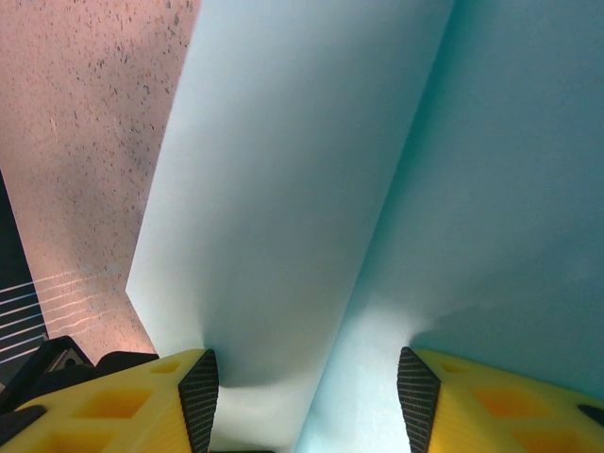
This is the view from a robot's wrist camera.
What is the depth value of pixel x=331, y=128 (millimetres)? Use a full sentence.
Looking through the camera, pixel x=331, y=128 is about 76 millimetres away.
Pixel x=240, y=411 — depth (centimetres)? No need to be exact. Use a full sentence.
In this image, the depth of pixel x=240, y=411 is roughly 11 centimetres.
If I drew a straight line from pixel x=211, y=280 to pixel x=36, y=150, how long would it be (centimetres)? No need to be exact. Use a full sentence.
The vector from pixel x=211, y=280 to pixel x=36, y=150 has a length of 34 centimetres.
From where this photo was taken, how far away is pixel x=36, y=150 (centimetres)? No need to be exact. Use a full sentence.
The camera is separated from pixel x=36, y=150 by 33 centimetres.
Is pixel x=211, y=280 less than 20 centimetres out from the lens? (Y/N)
Y
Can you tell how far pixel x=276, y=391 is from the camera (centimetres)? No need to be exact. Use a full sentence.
From the lens, pixel x=276, y=391 is about 11 centimetres away.
